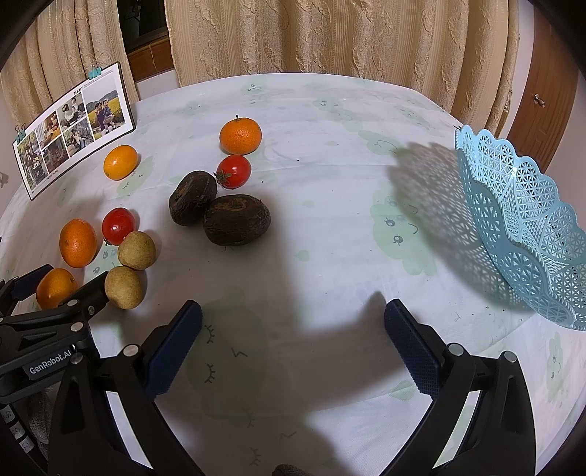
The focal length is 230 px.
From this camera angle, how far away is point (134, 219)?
142mm

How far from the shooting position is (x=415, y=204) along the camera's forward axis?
15.7 centimetres

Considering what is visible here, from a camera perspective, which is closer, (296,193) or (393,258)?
(393,258)

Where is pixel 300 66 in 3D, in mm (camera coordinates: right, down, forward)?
(25, -448, 455)

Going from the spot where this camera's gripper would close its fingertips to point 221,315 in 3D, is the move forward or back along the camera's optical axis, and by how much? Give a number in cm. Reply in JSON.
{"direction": "back", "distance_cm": 1.8}

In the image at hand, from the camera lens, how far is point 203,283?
0.12 meters

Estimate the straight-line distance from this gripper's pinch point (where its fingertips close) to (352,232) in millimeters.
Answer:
58

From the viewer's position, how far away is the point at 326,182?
0.17 m

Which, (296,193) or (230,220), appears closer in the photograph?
(230,220)

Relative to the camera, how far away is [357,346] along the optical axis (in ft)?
0.33

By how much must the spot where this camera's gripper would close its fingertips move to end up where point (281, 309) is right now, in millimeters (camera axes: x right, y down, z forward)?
(-6, 0, -16)

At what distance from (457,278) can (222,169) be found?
0.604ft

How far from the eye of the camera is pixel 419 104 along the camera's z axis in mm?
319

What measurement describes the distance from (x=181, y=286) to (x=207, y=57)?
25.69 inches

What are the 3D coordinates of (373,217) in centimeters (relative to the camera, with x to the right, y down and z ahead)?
(5.8, -1.5, 14.9)

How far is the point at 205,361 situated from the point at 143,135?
32.7 centimetres

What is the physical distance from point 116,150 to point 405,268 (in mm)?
291

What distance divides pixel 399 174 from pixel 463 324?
0.14 meters

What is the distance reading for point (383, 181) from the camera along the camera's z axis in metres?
0.17

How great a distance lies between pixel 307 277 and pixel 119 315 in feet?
0.40

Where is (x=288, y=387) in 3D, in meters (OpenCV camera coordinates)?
(-0.001, 0.069, 0.089)

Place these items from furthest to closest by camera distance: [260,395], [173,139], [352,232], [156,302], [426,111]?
[426,111]
[173,139]
[352,232]
[156,302]
[260,395]

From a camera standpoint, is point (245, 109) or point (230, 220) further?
point (245, 109)

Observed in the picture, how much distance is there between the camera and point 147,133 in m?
0.26

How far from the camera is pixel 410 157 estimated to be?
198 mm

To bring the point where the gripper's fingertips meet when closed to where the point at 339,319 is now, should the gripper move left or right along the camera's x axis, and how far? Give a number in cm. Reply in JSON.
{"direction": "right", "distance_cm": 2.4}

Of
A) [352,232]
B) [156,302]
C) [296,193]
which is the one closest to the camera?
[156,302]
